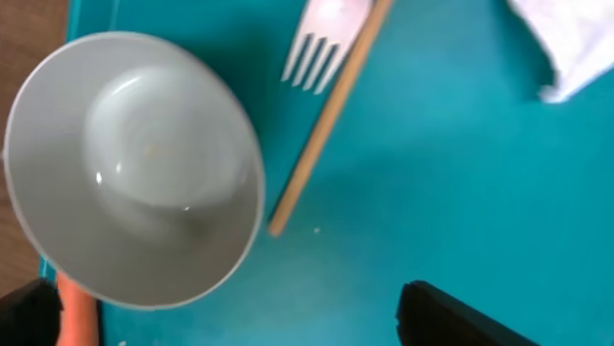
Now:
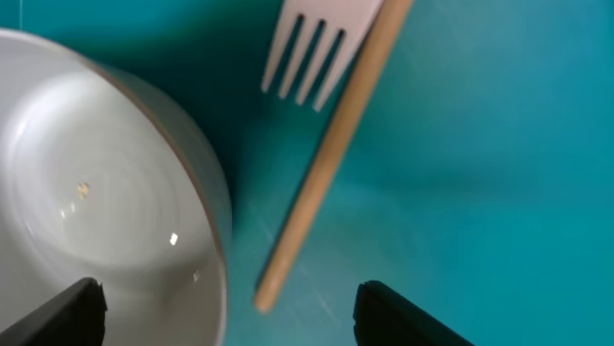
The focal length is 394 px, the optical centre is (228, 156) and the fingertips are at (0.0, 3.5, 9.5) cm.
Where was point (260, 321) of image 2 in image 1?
[272, 242]
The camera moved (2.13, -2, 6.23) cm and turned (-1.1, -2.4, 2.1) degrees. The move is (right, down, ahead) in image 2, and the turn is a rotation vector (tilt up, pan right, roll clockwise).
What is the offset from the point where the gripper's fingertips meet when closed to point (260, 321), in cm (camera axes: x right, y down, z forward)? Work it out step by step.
Same point in image 1: (272, 242)
Lens distortion: small
Corrected for the turn = (272, 242) rotated by (1.1, 2.4, -2.1) degrees = (292, 233)
Disparity in y = 233 − 321 = -88 px
Pixels from centre = 233 − 156 = 77 px
Depth = (focal length × move down − pixels from centre × move ahead) / disparity = (394 × (-2) − 77 × 6.23) / (-88) = (-788 − 479.71) / (-88) = -1267.71 / (-88) = 14.4 cm
Right of the camera = (x − centre x) × depth / focal length = (260 − 228) × 14.4 / 394 = 1.2 cm
Down from the camera = (y − centre y) × depth / focal length = (321 − 156) × 14.4 / 394 = 6.0 cm
From the fingertips = (right, down, depth) − fingertips = (1.2, 6.0, 14.4) − (0.0, 3.5, 9.5) = (1.2, 2.5, 4.9) cm
Between the fingers? no
